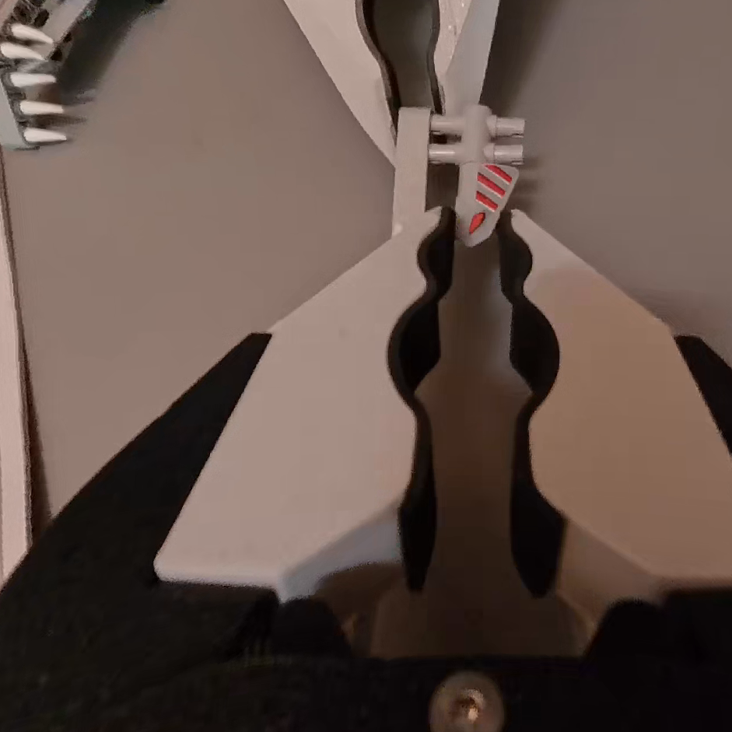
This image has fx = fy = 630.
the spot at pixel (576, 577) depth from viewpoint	71 mm.
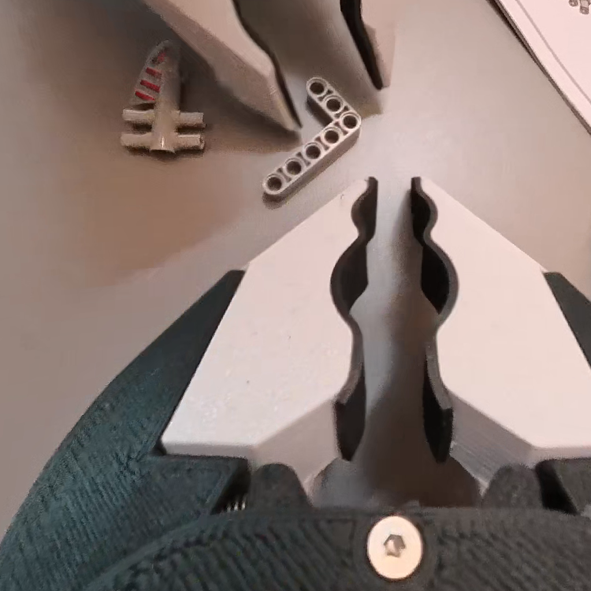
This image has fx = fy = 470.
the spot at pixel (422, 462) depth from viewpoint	144 mm.
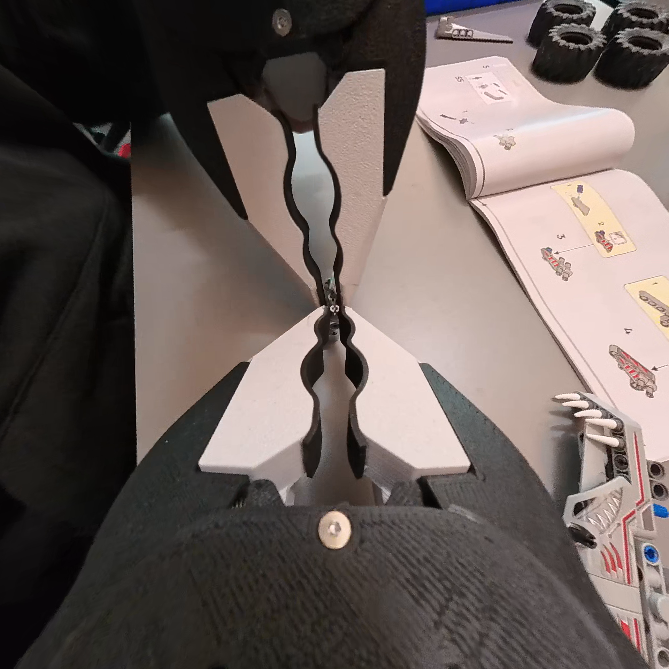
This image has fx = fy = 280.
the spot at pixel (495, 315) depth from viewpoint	179 mm.
